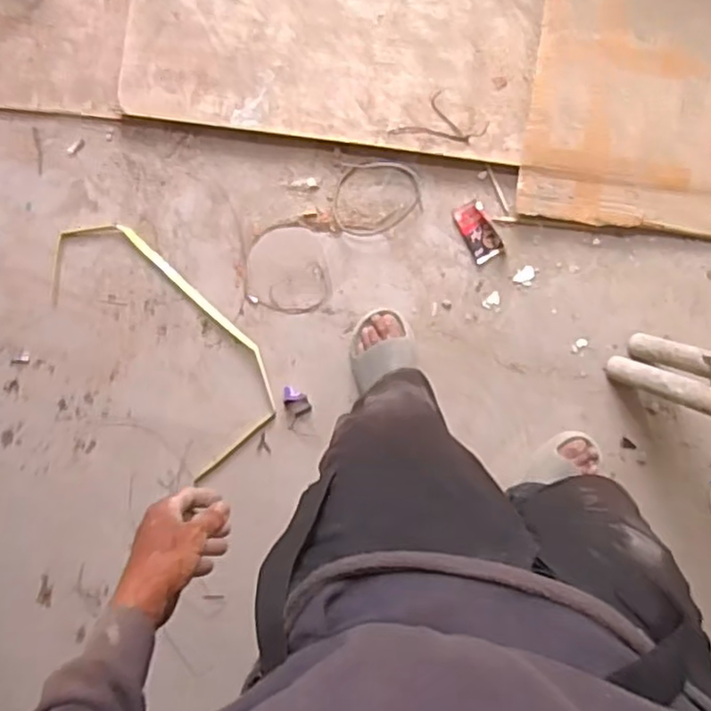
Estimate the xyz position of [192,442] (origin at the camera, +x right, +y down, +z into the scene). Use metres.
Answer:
(-0.297, 0.153, 1.256)

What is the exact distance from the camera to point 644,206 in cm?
108.8

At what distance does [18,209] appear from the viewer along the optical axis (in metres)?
1.242

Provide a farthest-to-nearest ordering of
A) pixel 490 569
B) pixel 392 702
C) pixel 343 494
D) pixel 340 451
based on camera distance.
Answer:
1. pixel 340 451
2. pixel 343 494
3. pixel 490 569
4. pixel 392 702

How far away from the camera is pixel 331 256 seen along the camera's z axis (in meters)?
1.188

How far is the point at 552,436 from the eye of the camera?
1.174m

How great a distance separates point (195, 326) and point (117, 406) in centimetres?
21.7

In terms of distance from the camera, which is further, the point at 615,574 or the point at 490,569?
the point at 615,574

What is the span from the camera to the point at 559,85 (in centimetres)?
106.5

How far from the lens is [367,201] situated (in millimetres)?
1164

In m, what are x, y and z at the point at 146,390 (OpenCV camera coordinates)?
(-0.386, 0.058, 1.265)

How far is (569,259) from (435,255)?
0.232 meters

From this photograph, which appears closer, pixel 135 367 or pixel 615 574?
pixel 615 574

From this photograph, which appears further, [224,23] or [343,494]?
[224,23]

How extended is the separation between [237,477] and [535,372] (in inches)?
22.40

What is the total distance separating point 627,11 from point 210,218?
0.809 m

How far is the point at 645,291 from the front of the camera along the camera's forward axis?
3.683 ft

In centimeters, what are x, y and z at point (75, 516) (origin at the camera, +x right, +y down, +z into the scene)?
(-52.4, 29.4, 130.8)

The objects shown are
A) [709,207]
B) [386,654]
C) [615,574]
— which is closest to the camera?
[386,654]

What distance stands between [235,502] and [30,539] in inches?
16.19

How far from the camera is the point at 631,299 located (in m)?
1.129

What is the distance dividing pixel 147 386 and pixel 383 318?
1.518 feet

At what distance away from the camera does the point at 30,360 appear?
4.207ft
